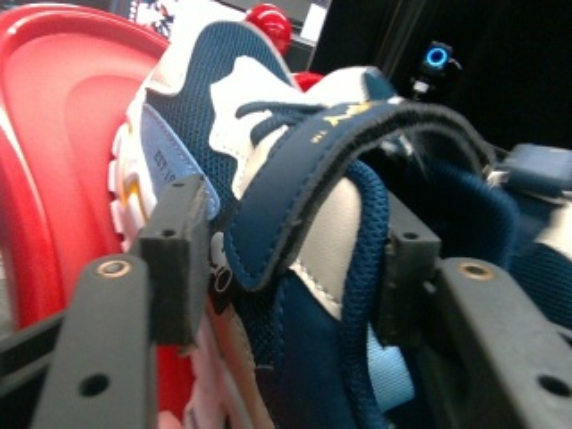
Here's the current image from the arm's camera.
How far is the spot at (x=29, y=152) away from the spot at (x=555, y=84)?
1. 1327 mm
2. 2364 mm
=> 1. 1327 mm
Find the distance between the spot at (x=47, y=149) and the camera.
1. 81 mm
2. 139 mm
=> 2. 139 mm
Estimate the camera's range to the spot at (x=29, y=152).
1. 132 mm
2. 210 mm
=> 1. 132 mm
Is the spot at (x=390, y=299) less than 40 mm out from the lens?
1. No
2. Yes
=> 1. No
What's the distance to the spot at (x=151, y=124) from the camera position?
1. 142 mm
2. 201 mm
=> 1. 142 mm
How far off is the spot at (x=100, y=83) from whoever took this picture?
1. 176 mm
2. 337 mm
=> 1. 176 mm
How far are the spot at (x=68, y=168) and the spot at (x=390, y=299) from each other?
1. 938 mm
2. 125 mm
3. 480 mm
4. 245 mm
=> 2. 125 mm
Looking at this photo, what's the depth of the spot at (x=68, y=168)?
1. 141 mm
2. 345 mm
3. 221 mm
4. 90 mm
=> 1. 141 mm
